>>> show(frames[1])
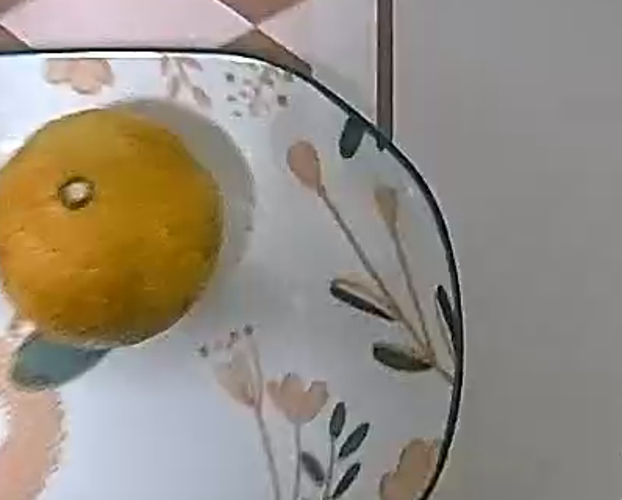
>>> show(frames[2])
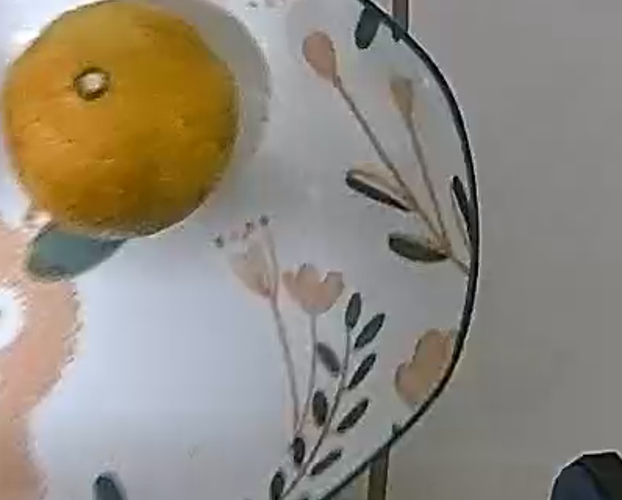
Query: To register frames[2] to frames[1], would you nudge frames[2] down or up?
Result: Down.
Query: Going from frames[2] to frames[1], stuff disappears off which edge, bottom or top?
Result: Bottom.
